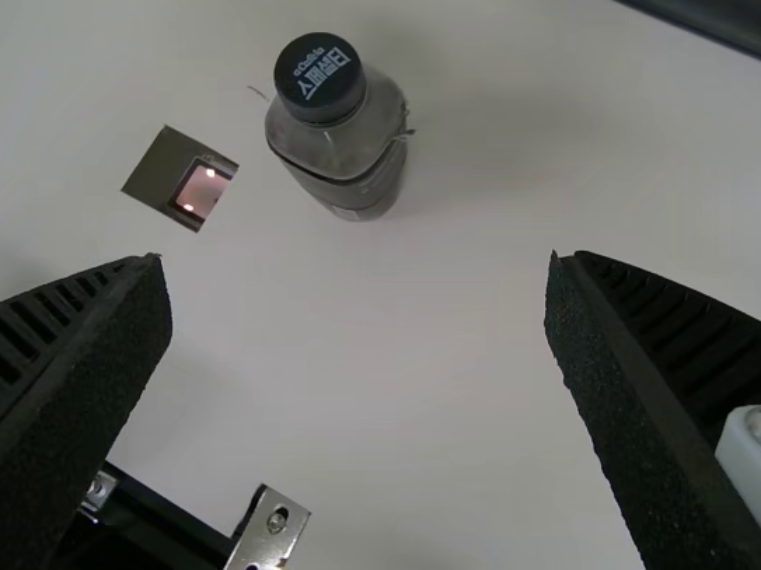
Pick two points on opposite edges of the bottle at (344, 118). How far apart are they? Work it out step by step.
Actual size ≈ 7.1 cm
Edge pixels: (294, 176), (384, 74)
Size in the image = √((384 - 294)² + (176 - 74)²) = 136 px
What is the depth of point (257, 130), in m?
0.416
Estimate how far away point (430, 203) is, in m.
0.397
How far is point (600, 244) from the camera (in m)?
0.385
